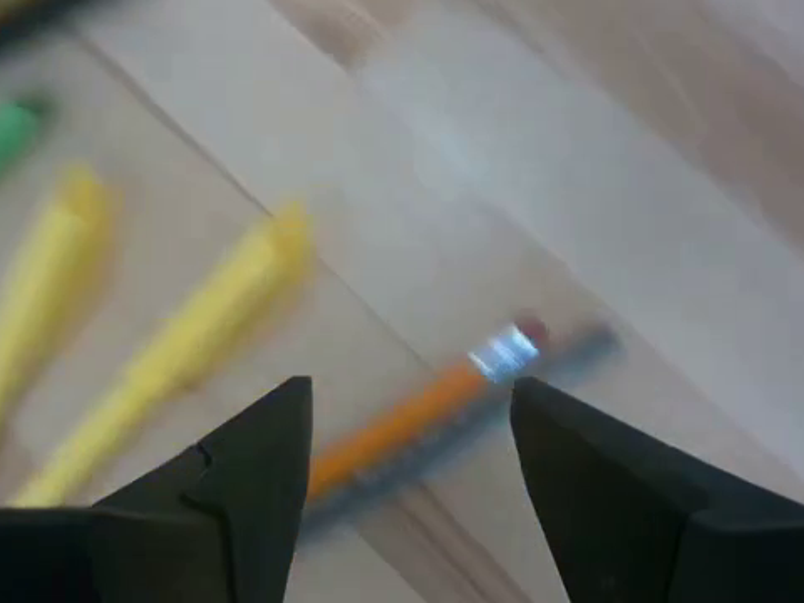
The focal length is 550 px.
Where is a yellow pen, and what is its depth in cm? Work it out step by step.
Location: (265, 265)
Opposite edges: (147, 346), (188, 386)
Apparent span = √((188 − 147)² + (386 − 346)²) = 57 px
Actual span ≈ 1.6 cm
Distance from the camera = focal length × actual span ÷ apparent span = 550 × 1.6 ÷ 57 = 15.4 cm
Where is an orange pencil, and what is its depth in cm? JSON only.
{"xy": [496, 360], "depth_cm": 14.3}
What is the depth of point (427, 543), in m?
0.139
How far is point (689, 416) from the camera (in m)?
0.138
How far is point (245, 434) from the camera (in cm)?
7.8
